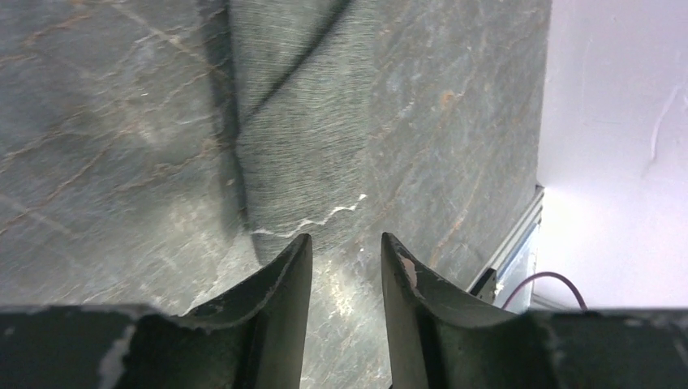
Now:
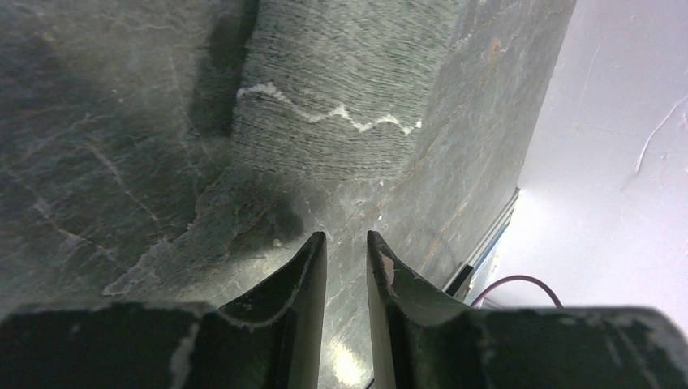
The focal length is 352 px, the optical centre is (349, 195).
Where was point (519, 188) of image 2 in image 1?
[542, 186]
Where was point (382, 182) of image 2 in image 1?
[356, 225]
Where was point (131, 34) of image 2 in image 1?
[169, 204]
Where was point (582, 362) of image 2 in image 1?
on the gripper
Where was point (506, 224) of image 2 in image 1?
[536, 221]
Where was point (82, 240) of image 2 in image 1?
[162, 299]
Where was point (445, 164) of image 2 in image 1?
[420, 196]
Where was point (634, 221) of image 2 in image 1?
[663, 206]
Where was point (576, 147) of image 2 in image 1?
[587, 141]
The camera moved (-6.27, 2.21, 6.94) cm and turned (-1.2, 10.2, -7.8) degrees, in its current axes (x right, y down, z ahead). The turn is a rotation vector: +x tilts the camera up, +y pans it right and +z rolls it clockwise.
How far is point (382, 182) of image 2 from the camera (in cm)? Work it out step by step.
Same point in image 1: (356, 225)
Lens distortion: small
Corrected for the turn = (356, 225) rotated by (1.2, -10.2, 7.8) degrees = (289, 214)
Shift in x = 289 − 382 = -93 px
Pixels from centre = 289 − 349 = -60 px
Depth = (focal length × move right − pixels from centre × move ahead) ÷ shift = (352 × (-6.27) − (-60) × 6.94) ÷ (-93) = (-2207.04 − (-416.4)) ÷ (-93) = -1790.64 ÷ (-93) = 19.3 cm
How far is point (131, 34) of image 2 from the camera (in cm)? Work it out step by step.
Same point in image 1: (169, 204)
Lens distortion: small
Corrected for the turn = (169, 204) rotated by (1.2, -10.2, 7.8) degrees = (82, 165)
Shift in y = 165 − 34 = 131 px
Pixels from centre = 165 − 195 = -30 px
Depth = (focal length × move down − pixels from centre × move ahead) ÷ shift = (352 × 2.21 − (-30) × 6.94) ÷ 131 = (777.92 − (-208.2)) ÷ 131 = 986.12 ÷ 131 = 7.5 cm
